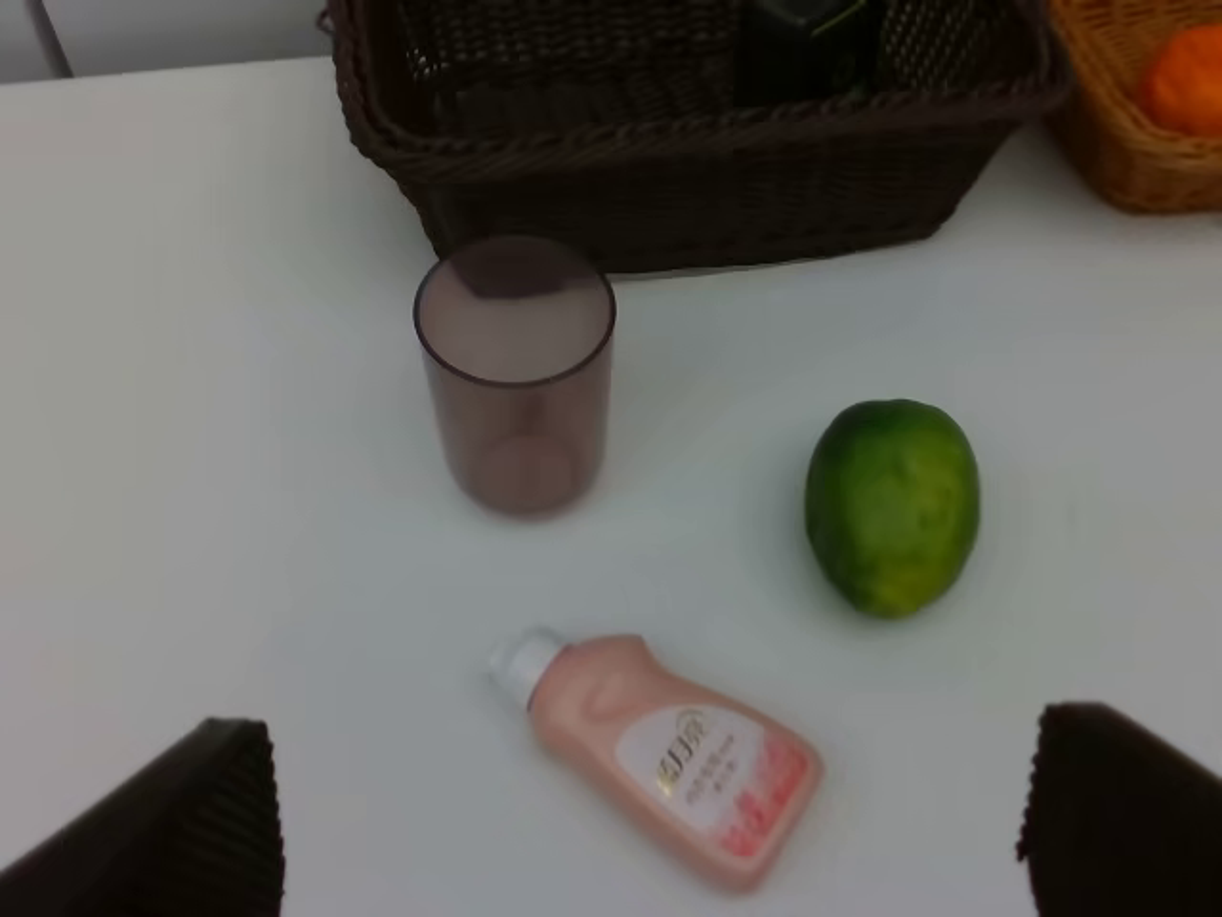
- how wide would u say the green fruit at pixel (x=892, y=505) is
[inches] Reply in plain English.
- The green fruit at pixel (x=892, y=505) measures 2.5 inches across.
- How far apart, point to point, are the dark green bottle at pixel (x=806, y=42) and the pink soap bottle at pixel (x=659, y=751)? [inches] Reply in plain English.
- As the crow flies, the dark green bottle at pixel (x=806, y=42) to the pink soap bottle at pixel (x=659, y=751) is 12.0 inches.
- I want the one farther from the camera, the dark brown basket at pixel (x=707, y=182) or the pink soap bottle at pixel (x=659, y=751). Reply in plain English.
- When the dark brown basket at pixel (x=707, y=182) and the pink soap bottle at pixel (x=659, y=751) are compared by camera distance, the farther is the dark brown basket.
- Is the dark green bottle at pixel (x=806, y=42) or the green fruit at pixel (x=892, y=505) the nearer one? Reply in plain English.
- When the dark green bottle at pixel (x=806, y=42) and the green fruit at pixel (x=892, y=505) are compared by distance to the camera, the closer is the green fruit.
